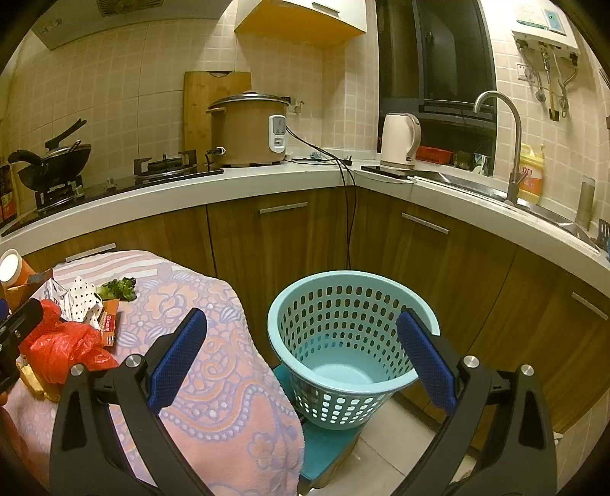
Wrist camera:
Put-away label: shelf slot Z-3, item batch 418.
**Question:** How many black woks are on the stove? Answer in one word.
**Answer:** One

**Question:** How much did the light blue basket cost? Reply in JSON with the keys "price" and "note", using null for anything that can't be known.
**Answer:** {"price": null, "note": "The photo can't show what the basket cost."}

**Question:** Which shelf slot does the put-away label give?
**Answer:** The label gives shelf slot Z-3.

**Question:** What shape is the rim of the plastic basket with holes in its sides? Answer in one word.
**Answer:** Round

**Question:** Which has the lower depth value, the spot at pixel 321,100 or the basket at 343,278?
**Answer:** the basket at 343,278

